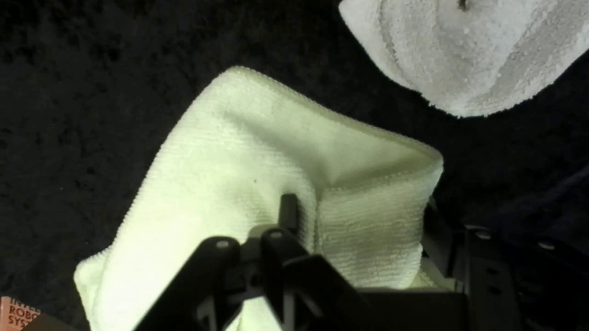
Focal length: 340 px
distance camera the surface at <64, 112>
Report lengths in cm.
It's roughly 20.0 centimetres from the lens.
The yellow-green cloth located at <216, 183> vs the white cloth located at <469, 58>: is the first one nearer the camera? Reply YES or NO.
NO
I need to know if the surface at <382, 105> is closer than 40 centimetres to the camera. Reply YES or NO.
YES
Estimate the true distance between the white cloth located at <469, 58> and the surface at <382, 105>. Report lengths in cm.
roughly 5.1 centimetres
